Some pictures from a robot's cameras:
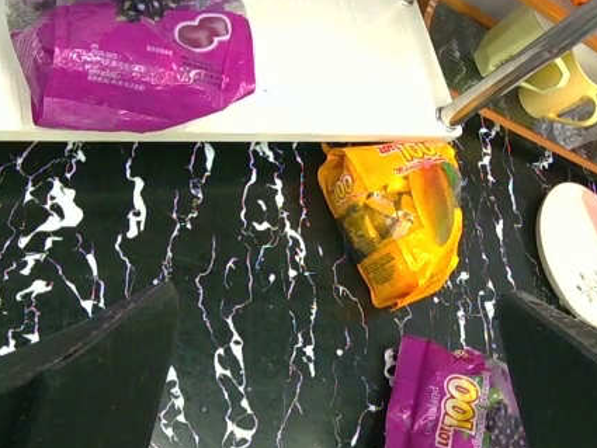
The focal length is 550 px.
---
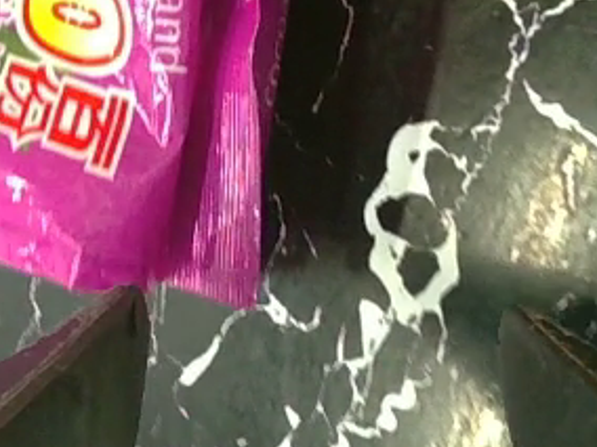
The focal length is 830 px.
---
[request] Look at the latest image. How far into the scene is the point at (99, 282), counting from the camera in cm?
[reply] ~15.7 cm
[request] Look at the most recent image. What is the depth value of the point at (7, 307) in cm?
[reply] ~26.8 cm
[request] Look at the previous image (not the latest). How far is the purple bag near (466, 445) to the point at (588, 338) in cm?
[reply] ~38.2 cm
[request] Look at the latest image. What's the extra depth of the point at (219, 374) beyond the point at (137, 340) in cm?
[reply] ~6.6 cm
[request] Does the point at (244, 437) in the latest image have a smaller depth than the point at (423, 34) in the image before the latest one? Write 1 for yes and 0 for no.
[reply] 1
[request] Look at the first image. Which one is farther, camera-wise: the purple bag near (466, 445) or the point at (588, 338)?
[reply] the purple bag near (466, 445)
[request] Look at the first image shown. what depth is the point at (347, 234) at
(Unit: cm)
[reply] ~52.4 cm
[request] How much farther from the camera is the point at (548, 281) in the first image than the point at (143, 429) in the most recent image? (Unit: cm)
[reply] 43.6 cm
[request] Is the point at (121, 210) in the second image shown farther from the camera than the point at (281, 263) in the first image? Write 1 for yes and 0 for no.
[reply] 0
